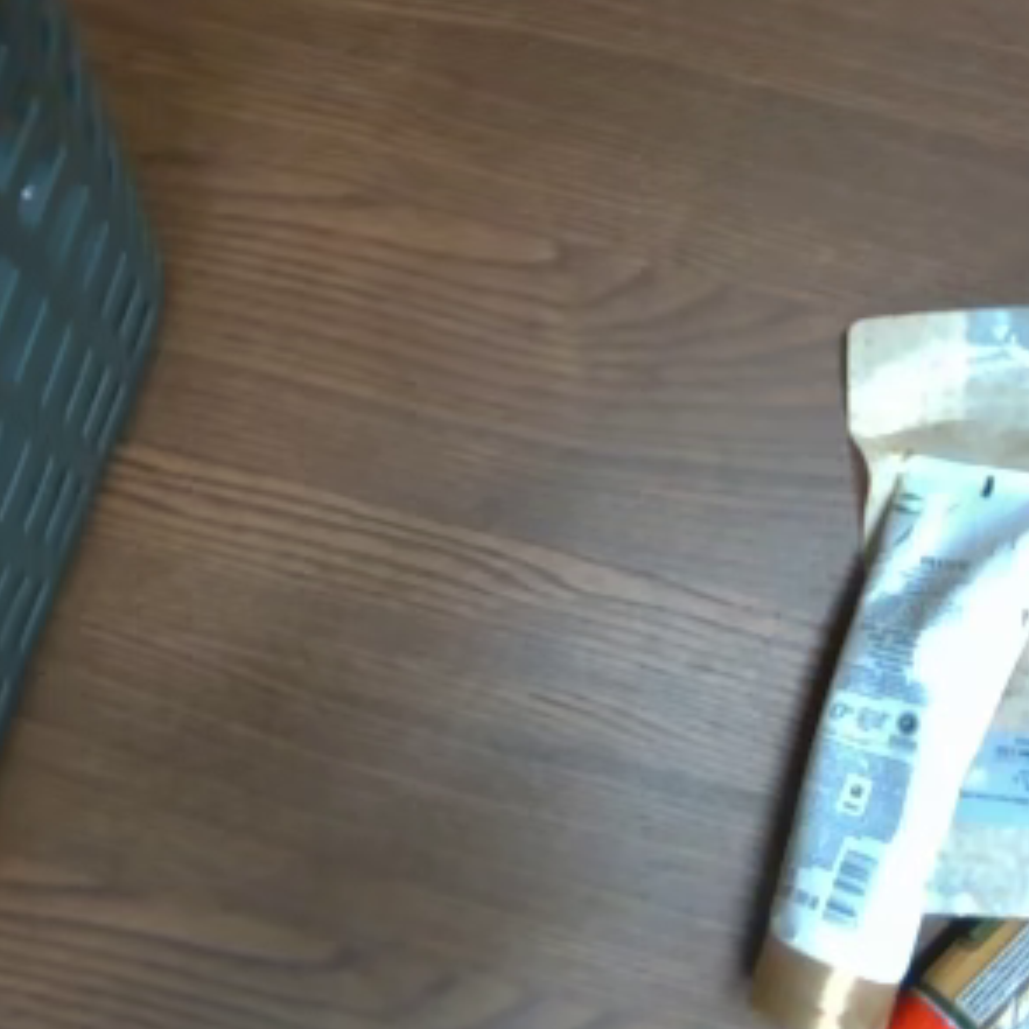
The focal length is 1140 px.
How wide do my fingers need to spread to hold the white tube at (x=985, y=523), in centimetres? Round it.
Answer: 5
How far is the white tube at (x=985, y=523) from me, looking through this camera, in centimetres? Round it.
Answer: 41
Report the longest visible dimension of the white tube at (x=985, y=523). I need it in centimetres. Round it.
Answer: 21
